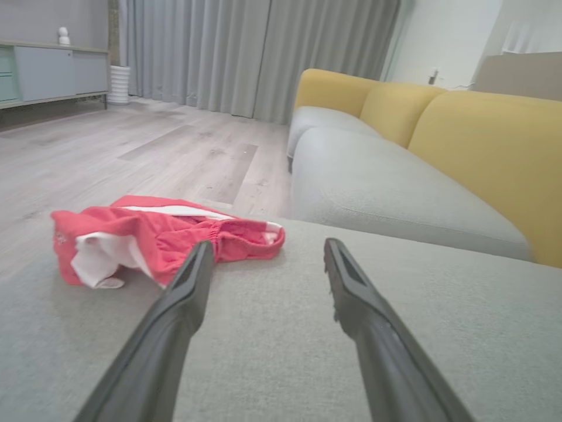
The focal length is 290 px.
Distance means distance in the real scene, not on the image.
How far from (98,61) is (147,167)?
64.27 inches

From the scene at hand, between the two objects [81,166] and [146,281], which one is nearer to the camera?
[146,281]

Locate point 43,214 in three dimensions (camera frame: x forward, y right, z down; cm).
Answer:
(97.6, -86.4, 1.2)

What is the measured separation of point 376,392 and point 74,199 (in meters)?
1.36

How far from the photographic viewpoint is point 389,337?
6.6 cm

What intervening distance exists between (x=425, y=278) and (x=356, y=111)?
109.51 inches

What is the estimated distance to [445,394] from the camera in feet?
0.18

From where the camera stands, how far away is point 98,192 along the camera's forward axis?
47.28 inches

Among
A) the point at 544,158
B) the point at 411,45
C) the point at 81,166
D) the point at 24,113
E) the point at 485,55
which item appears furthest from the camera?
the point at 411,45

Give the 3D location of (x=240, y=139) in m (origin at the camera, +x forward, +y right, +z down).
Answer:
(2.634, -0.375, -0.658)

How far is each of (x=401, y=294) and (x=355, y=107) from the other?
283.1 cm

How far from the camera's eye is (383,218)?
0.69m

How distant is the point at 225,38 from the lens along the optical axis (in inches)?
136.67

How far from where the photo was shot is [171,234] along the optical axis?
1.053 feet

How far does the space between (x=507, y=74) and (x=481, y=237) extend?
49.30 inches

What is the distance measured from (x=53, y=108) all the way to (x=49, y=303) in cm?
298.5

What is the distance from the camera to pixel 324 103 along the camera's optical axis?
2912 millimetres

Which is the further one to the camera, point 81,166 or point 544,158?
point 81,166

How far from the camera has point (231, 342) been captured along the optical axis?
9.29 inches

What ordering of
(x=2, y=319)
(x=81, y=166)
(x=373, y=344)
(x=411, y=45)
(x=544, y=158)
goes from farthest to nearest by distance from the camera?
1. (x=411, y=45)
2. (x=81, y=166)
3. (x=544, y=158)
4. (x=2, y=319)
5. (x=373, y=344)

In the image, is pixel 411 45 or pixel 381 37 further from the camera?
pixel 381 37

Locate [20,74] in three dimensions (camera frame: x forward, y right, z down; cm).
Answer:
(169.1, -164.7, -86.9)

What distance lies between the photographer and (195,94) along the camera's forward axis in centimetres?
374.3
